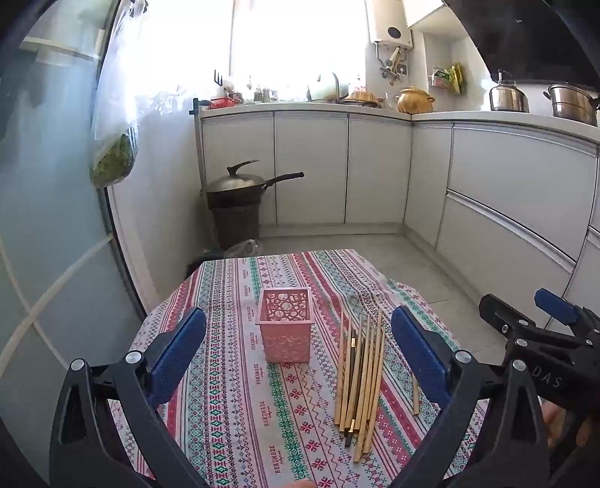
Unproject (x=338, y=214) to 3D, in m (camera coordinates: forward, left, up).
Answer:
(1.351, -0.230, 0.183)

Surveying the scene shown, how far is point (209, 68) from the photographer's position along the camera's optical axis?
1.032 m

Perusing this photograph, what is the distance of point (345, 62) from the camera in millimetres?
1411

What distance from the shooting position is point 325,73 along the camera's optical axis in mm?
1250

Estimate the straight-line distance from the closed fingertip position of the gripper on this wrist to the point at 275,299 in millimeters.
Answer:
230

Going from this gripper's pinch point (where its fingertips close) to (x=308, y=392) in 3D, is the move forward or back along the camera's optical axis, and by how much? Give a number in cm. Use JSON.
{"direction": "forward", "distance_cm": 15.1}

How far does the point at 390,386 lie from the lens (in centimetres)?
27.8

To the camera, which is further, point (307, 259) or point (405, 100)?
point (405, 100)

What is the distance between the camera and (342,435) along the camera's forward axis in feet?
0.709

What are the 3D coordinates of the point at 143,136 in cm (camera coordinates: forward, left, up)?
(55.1, 49.9, 34.9)

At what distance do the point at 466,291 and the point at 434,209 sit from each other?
449 millimetres

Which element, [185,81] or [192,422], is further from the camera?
[185,81]

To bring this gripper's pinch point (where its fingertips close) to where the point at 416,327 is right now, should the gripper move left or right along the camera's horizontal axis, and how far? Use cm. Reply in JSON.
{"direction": "right", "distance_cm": 5.0}

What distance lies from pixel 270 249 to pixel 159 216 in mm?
667

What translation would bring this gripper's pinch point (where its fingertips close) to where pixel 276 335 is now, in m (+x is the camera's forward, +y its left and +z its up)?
(0.168, 0.031, -0.088)

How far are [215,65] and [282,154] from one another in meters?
0.871

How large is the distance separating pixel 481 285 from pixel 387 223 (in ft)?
2.511

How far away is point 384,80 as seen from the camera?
142.3 centimetres

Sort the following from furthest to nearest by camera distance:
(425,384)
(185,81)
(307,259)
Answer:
(185,81)
(307,259)
(425,384)

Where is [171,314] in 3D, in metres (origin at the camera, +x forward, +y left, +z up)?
(0.422, 0.272, -0.147)

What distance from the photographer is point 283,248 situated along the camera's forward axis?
1272 mm

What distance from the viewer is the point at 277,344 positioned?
308 mm

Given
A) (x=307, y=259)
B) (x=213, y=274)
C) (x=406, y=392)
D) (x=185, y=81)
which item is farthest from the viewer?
(x=185, y=81)

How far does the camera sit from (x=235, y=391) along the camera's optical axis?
279mm

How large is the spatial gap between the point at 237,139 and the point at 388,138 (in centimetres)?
84.4

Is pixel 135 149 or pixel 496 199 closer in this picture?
pixel 135 149

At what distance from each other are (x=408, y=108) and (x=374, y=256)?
2.895ft
